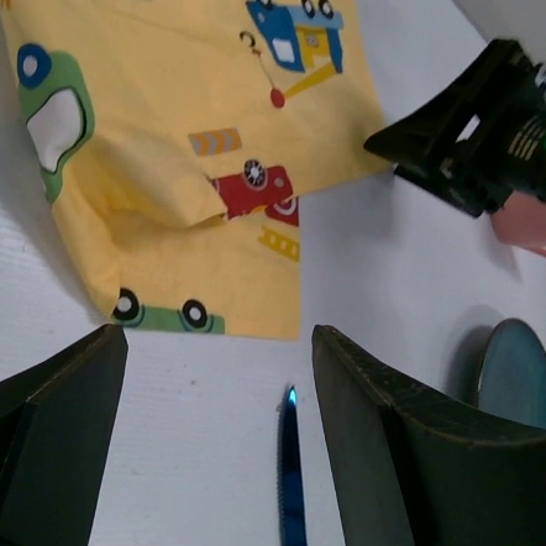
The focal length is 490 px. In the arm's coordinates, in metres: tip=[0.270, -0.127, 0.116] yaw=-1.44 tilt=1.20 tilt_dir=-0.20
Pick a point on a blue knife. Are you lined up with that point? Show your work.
Blue knife: at (293, 505)
Spot straight below the gripper: (77, 348)
Error right in the image ≈ 0.150 m
Error up in the image ≈ -0.096 m
Image right, in the arm's axes = (cos(yaw), sin(yaw)) = (cos(-1.44), sin(-1.44)) = (0.130, -0.991)
Image up, in the arm's axes = (-sin(yaw), cos(yaw)) = (0.991, 0.130)
Move = error right × image right + error up × image up = 0.150 × (0.130, -0.991) + (-0.096) × (0.991, 0.130) = (-0.076, -0.161) m
New position = tip + move = (0.270, -0.127) + (-0.076, -0.161) = (0.194, -0.288) m
Length of the move = √((-0.076)² + (-0.161)²) = 0.178 m
Lined up (within 0.02 m)? 0.178 ≥ 0.02, so no
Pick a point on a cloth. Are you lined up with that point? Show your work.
Cloth: at (188, 104)
Spot straight below the gripper: (77, 348)
Error right in the image ≈ 0.058 m
Error up in the image ≈ 0.148 m
Image right, in the arm's axes = (cos(yaw), sin(yaw)) = (cos(-1.44), sin(-1.44)) = (0.130, -0.991)
Image up, in the arm's axes = (-sin(yaw), cos(yaw)) = (0.991, 0.130)
Move = error right × image right + error up × image up = 0.058 × (0.130, -0.991) + 0.148 × (0.991, 0.130) = (0.154, -0.038) m
New position = tip + move = (0.270, -0.127) + (0.154, -0.038) = (0.424, -0.165) m
Length of the move = √(0.154² + (-0.038)²) = 0.159 m
Lined up (within 0.02 m)? 0.159 ≥ 0.02, so no
